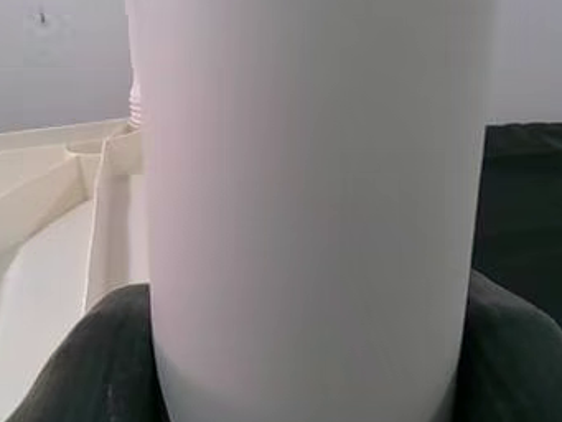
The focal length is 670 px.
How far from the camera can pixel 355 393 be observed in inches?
2.52

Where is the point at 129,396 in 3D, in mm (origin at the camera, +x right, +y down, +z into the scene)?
(-15, 18, 64)

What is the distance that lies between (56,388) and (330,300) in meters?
0.028

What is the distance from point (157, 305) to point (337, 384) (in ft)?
0.067

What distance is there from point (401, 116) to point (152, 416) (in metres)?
0.039

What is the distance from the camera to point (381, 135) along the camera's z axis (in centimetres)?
6.0

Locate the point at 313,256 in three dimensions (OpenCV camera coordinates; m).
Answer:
(0.003, 0.004, 0.060)

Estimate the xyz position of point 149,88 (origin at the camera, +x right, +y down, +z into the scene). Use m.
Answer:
(-0.013, -0.012, 0.064)

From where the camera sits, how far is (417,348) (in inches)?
2.57

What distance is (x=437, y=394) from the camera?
0.068 m

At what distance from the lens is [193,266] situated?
0.063 meters

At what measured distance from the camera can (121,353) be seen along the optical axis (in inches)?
2.66

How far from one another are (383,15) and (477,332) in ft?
0.113

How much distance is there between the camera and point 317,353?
62 millimetres

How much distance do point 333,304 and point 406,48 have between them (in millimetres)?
24

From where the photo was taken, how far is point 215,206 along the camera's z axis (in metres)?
0.061

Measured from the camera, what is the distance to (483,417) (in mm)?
66

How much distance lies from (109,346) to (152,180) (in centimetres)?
1.8
